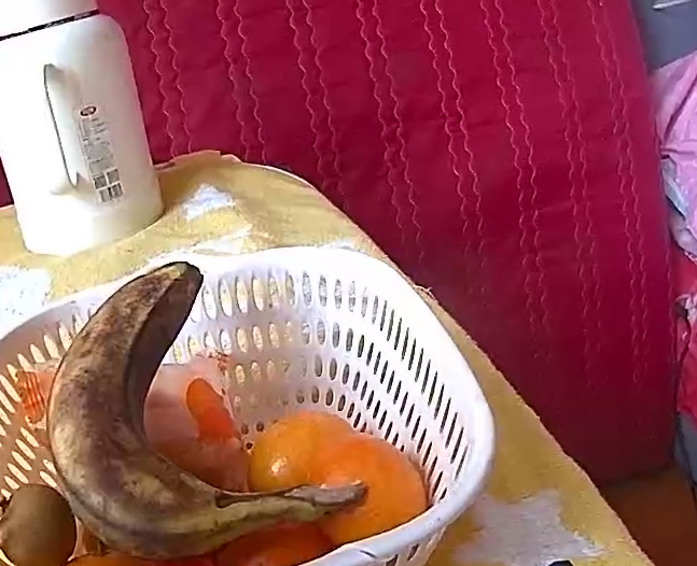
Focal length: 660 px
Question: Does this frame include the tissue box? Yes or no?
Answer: No.

Question: Can you tell how far the kiwi is from the camera?
Answer: 6.9 in.

Question: Give the pixel coordinates of the white perforated basket.
Answer: (394, 370)

